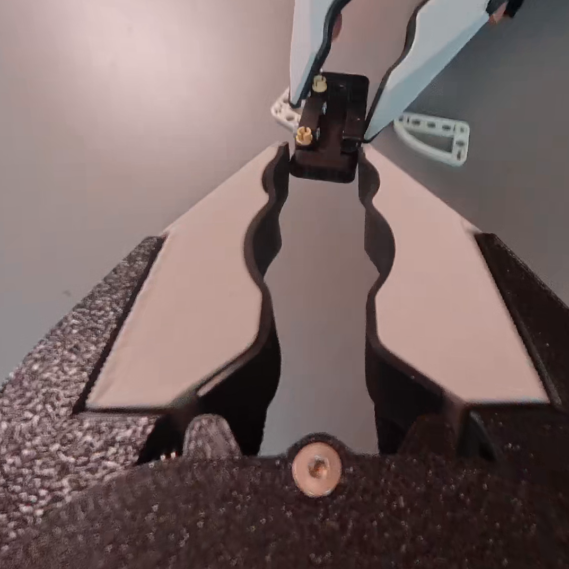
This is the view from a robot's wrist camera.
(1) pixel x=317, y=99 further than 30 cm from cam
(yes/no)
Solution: No.
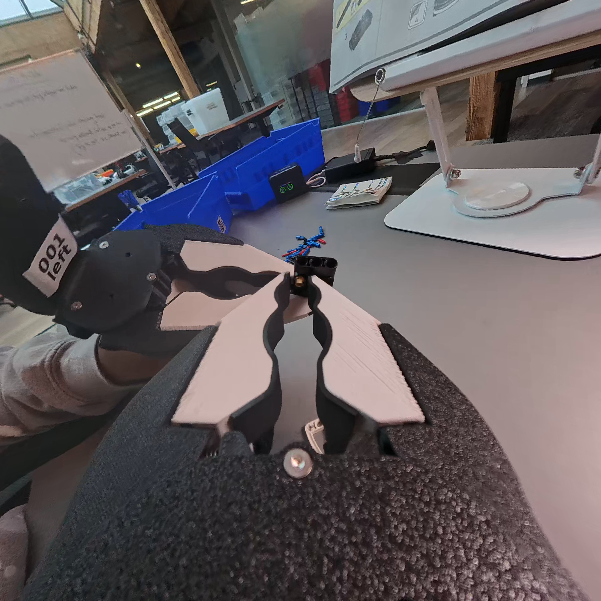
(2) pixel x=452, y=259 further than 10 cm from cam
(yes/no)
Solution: Yes.
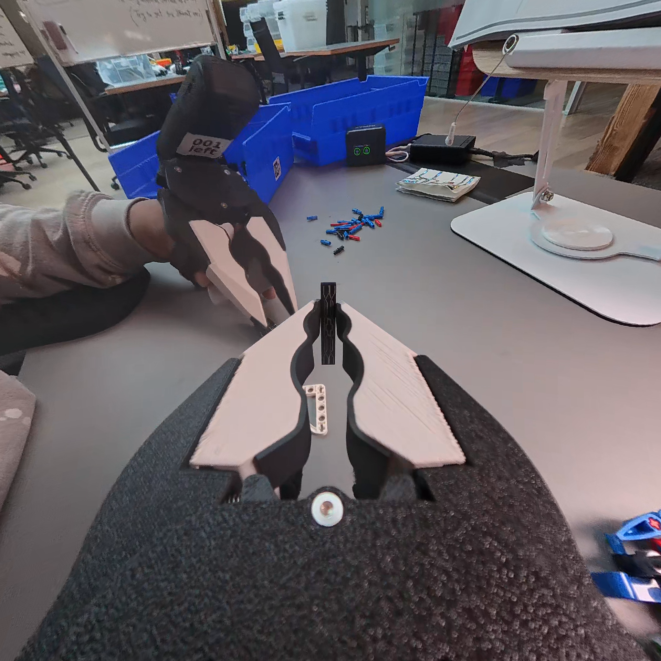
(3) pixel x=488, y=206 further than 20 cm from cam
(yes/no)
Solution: Yes.
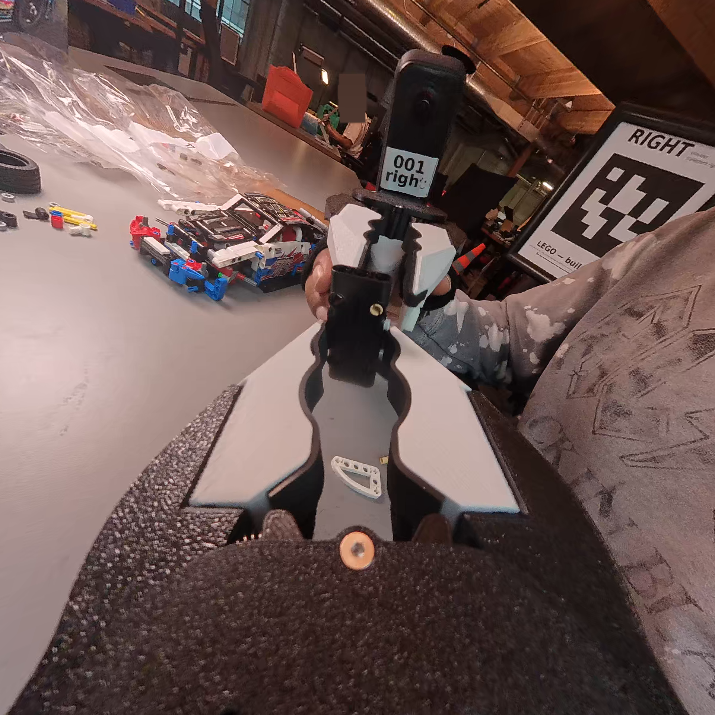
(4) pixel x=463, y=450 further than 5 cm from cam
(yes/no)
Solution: Yes.
